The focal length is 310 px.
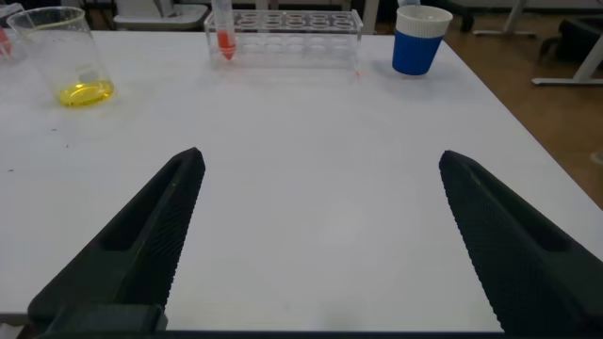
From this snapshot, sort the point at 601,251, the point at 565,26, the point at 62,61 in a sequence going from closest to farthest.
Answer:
the point at 601,251
the point at 62,61
the point at 565,26

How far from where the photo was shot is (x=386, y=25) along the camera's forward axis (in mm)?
2861

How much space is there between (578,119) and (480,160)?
1992 millimetres

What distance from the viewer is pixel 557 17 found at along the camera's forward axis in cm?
311.9

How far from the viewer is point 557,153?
1.498 m

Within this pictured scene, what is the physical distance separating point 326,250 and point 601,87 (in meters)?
2.744

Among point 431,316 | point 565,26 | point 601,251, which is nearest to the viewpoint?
point 431,316

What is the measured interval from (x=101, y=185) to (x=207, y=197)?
113mm

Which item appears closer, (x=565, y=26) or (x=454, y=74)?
(x=454, y=74)

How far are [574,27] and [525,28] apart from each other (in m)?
0.806

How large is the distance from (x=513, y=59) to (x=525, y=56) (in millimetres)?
159

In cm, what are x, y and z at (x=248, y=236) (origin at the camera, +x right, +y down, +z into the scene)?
(-4.5, 5.6, 26.9)

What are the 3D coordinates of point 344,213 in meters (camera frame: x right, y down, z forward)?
(0.043, 0.038, 0.290)

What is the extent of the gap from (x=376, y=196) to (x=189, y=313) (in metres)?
0.194

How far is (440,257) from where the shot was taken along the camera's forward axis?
0.257 metres

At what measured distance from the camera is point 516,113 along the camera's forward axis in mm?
1765

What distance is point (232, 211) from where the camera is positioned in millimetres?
289

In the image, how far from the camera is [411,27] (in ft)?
1.414

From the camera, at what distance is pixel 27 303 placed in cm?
22.3

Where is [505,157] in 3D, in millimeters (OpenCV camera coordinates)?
(237, -17, 348)

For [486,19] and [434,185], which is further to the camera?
[486,19]

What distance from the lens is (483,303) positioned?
230mm

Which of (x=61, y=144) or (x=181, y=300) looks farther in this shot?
(x=61, y=144)
